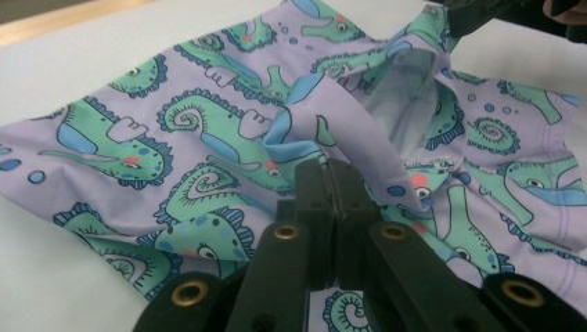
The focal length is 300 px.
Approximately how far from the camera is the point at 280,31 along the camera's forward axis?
29.7cm

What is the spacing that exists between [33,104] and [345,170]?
0.251 m

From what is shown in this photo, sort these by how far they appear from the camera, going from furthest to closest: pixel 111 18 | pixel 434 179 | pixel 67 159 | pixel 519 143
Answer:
1. pixel 111 18
2. pixel 519 143
3. pixel 434 179
4. pixel 67 159

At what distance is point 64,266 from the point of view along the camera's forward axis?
147 millimetres

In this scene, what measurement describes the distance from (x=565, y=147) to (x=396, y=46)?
169mm

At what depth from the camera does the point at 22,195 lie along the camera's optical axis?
0.457 feet

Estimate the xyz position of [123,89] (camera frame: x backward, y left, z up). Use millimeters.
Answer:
(-222, 127, 57)

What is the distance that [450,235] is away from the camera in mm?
171

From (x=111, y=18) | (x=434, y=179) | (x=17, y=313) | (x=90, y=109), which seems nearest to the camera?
(x=17, y=313)

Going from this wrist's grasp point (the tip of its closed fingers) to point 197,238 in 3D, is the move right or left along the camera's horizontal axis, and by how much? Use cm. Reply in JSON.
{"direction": "left", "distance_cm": 5.1}

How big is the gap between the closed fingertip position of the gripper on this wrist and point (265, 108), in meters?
0.115

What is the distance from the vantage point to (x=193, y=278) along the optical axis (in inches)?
2.36

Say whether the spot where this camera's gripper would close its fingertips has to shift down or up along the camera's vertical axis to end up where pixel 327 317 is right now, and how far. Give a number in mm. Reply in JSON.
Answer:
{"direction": "down", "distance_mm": 61}

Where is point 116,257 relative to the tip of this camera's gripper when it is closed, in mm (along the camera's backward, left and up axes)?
(-33, 97, -38)

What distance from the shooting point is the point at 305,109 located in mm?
100

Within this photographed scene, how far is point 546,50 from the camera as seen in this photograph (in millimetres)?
346

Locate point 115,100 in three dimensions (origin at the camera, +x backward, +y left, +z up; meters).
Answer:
(-0.215, 0.128, 0.047)

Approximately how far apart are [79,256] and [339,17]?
296mm

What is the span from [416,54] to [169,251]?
0.166 m

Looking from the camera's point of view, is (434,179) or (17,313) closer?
(17,313)

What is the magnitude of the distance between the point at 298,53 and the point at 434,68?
0.139m

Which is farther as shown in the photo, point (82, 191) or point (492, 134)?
point (492, 134)

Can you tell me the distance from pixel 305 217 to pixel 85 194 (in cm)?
12.9

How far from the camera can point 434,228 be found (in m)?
0.172

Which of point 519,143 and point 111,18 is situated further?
point 111,18

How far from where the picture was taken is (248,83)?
23.4 cm

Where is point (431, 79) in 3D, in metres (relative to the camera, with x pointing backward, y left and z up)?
(-0.178, -0.082, 0.052)
